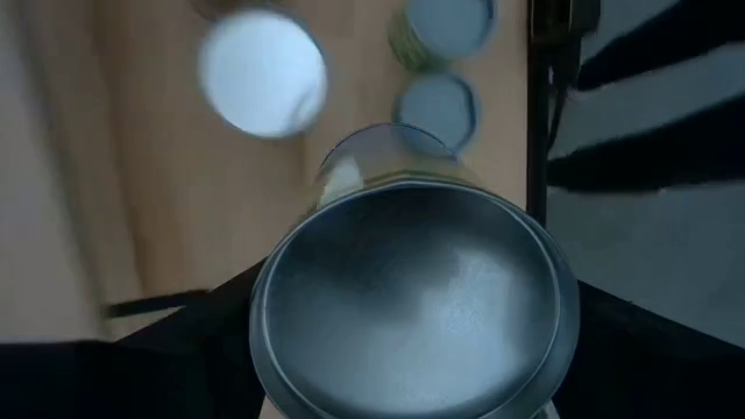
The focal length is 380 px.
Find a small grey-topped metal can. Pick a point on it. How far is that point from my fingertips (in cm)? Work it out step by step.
Where the fingertips would meet: pixel (410, 278), depth ≈ 11.0 cm
Small grey-topped metal can: pixel (440, 29), depth ≈ 25.9 cm
Forward = object depth - fingertip depth = 25.9 - 11.0 = 14.9 cm
Right of the fingertips ≈ 3.5 cm
Down from the fingertips ≈ -14.5 cm
Total distance = sqrt(forward^2 + right^2 + down^2) = sqrt(14.9^2 + 3.5^2 + (-14.5)^2) = 21.1 cm
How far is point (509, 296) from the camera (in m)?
0.08
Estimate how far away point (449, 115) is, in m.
0.29
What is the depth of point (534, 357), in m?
0.08
